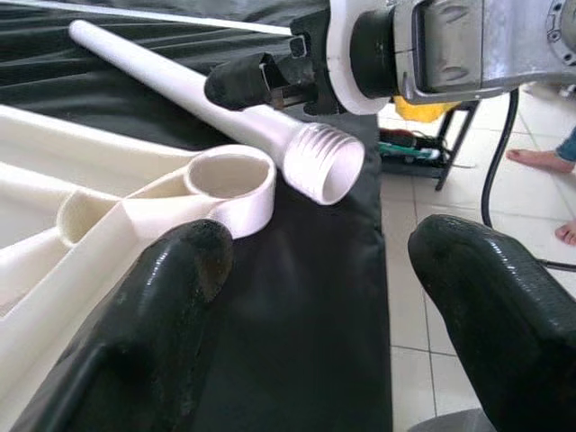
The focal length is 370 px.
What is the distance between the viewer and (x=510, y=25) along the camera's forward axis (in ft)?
0.437

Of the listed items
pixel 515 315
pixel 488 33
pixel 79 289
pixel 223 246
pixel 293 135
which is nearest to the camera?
pixel 515 315

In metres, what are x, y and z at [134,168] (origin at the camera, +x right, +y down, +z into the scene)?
(-0.098, -0.030, 0.228)

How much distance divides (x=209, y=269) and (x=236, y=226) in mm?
125

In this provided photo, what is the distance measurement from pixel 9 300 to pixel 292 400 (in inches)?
5.29

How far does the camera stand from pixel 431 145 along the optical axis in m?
0.981

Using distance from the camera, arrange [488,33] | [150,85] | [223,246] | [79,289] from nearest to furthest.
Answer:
[223,246] → [488,33] → [79,289] → [150,85]

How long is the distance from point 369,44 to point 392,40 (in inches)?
0.45

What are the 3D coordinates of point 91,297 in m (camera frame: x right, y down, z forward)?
(-0.094, 0.038, 0.170)

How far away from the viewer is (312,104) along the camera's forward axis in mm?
209

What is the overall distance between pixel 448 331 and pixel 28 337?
0.546 feet

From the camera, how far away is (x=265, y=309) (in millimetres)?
193

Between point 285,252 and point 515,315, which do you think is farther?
point 285,252

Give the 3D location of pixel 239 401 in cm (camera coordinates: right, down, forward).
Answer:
(-2.3, 8.1, 15.9)

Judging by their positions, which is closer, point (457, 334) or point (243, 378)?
point (457, 334)

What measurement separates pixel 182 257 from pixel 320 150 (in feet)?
0.478

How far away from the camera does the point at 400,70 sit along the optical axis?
16.4 cm

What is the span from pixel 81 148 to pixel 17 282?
0.095 m

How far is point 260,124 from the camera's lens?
0.241 metres

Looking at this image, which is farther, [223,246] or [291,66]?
[291,66]

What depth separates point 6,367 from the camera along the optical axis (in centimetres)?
14.7

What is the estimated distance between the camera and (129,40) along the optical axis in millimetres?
478

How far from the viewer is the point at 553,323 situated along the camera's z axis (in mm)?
56
